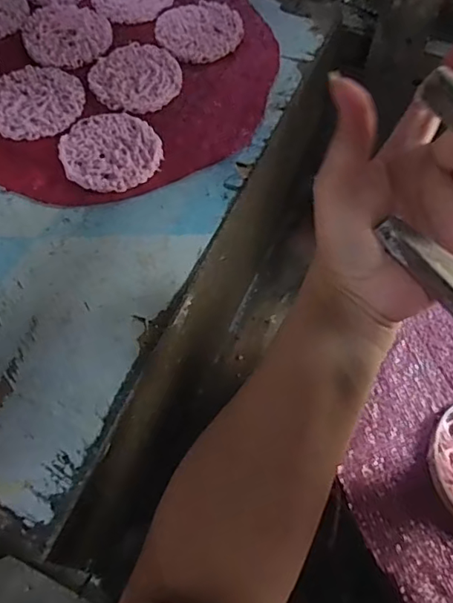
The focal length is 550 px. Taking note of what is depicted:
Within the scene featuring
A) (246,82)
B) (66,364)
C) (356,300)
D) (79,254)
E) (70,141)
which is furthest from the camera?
(246,82)

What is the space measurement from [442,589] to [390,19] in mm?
525

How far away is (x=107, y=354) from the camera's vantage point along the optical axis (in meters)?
0.342

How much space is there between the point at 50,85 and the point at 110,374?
10.36 inches

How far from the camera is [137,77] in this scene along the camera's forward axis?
45.5 cm

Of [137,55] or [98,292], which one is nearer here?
[98,292]

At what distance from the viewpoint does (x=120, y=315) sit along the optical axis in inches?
14.03

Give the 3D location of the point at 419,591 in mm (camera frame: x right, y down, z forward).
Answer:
(106, 158, 311)

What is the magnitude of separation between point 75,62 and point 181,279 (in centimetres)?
23.9

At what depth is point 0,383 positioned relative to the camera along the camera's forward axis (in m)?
0.331

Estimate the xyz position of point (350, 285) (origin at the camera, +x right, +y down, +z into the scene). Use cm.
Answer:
(6.4, -0.8, 28.4)

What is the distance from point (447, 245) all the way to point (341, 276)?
58mm

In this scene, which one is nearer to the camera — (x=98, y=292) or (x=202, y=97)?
(x=98, y=292)

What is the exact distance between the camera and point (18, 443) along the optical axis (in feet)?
1.032

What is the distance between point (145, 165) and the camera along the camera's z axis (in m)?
0.410

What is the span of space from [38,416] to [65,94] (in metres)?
0.268

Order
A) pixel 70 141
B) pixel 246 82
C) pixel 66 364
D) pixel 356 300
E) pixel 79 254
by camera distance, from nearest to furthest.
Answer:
pixel 356 300 < pixel 66 364 < pixel 79 254 < pixel 70 141 < pixel 246 82

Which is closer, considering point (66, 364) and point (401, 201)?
point (401, 201)

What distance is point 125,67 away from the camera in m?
0.461

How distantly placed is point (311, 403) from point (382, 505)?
0.101m

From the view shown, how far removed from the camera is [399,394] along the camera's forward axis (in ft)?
1.218

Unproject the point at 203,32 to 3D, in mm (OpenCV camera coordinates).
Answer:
(-21, -246, 483)

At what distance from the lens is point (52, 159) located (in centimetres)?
41.4
